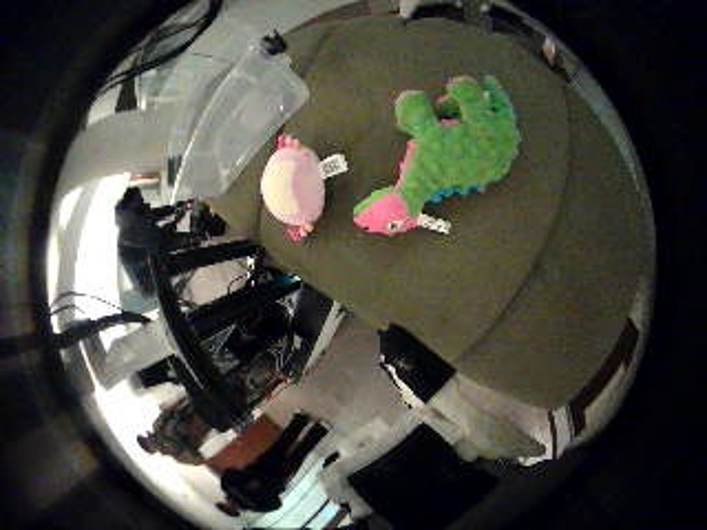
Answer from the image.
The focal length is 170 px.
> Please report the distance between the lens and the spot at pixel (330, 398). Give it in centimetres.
120.8 cm
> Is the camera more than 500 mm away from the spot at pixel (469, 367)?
no
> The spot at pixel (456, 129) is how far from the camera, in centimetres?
12.0 cm
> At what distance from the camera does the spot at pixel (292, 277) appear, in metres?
0.480 m
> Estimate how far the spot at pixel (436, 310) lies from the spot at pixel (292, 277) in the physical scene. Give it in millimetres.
389 mm
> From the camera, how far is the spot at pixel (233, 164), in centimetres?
32.9 cm
